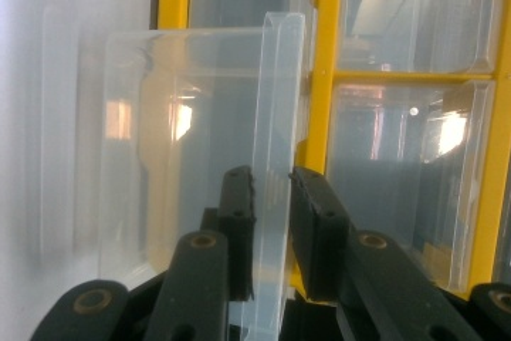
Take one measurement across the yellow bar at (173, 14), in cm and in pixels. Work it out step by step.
True size ≈ 1.9 cm
Endpoints: (158, 14), (188, 14)
Apparent size = 188 - 158 = 30 px
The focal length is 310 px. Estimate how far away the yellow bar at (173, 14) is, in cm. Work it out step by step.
Depth = focal length * true size / apparent size = 310 * 1.9 / 30 = 19.6 cm
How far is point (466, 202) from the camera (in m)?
0.167
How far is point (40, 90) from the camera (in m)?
0.127
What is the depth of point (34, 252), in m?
0.131
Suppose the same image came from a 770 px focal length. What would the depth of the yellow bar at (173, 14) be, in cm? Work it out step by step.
Depth = focal length * true size / apparent size = 770 * 1.9 / 30 = 48.8 cm
